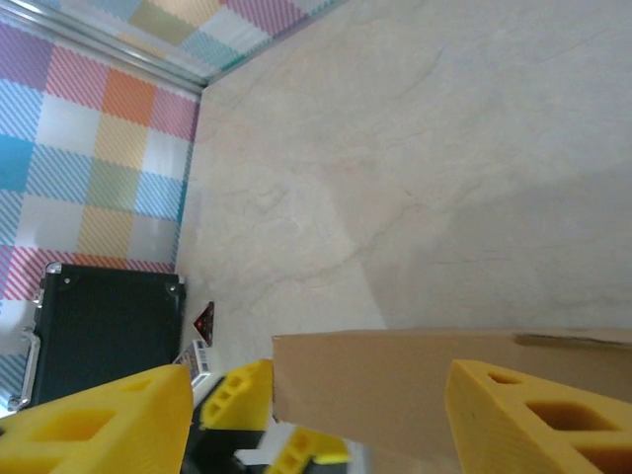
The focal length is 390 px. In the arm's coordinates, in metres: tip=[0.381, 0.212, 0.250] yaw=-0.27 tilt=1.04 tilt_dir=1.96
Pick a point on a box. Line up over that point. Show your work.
Box: at (369, 387)
Spot straight below the gripper: (580, 363)
Error right in the image ≈ -0.052 m
Error up in the image ≈ -0.008 m
Image right, in the arm's axes = (cos(yaw), sin(yaw)) = (cos(-0.27), sin(-0.27)) = (0.964, -0.267)
Image up, in the arm's axes = (-sin(yaw), cos(yaw)) = (0.267, 0.964)
Move = error right × image right + error up × image up = -0.052 × (0.964, -0.267) + (-0.008) × (0.267, 0.964) = (-0.052, 0.006) m
New position = tip + move = (0.381, 0.212) + (-0.052, 0.006) = (0.329, 0.218) m
Distance to move = √((-0.052)² + 0.006²) = 0.052 m
Already lined up (within 0.02 m)? 0.052 ≥ 0.02, so no
